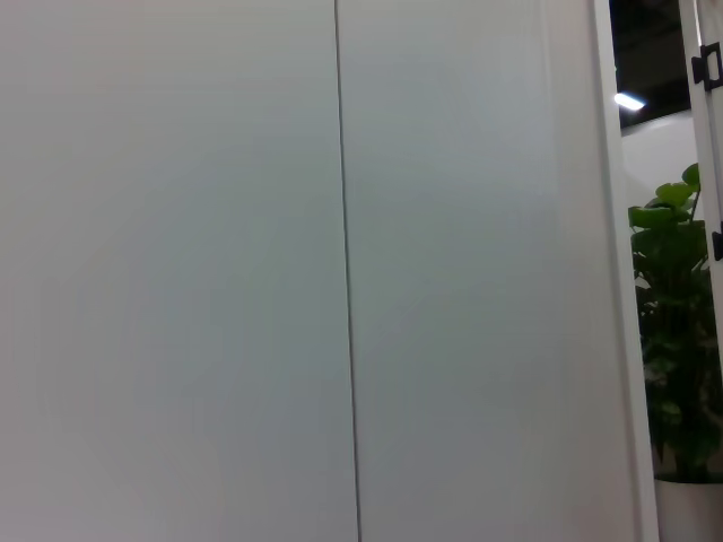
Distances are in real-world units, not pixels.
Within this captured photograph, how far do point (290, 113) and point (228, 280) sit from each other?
18.8 centimetres

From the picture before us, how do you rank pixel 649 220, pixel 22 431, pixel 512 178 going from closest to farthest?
pixel 22 431 < pixel 512 178 < pixel 649 220

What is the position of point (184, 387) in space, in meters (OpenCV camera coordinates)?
(-0.157, 0.098, 0.585)

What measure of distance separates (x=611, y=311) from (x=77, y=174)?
0.898m

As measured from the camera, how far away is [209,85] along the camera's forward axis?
24.65 inches

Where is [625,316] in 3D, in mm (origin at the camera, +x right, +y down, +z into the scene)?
(435, 75, 1169)

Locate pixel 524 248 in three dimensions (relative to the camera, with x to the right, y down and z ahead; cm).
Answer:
(22.3, -3.4, 98.1)

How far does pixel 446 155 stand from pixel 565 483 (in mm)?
514

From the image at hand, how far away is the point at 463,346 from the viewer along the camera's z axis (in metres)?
0.864

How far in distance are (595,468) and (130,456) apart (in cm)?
77.4

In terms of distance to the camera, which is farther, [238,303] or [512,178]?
[512,178]

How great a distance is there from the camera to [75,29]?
0.539 m

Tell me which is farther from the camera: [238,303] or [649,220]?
[649,220]

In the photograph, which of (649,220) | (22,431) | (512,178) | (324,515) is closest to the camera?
(22,431)

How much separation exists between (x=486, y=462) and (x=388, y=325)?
0.248 metres

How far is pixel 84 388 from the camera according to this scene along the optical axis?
1.718ft

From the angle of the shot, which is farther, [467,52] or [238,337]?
[467,52]

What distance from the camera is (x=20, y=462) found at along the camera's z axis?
0.487m

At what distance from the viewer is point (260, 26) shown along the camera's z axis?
67.4cm

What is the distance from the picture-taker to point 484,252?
0.910 meters

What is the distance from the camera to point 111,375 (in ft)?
1.769

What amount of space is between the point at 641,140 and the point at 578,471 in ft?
14.719

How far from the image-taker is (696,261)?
9.980 ft
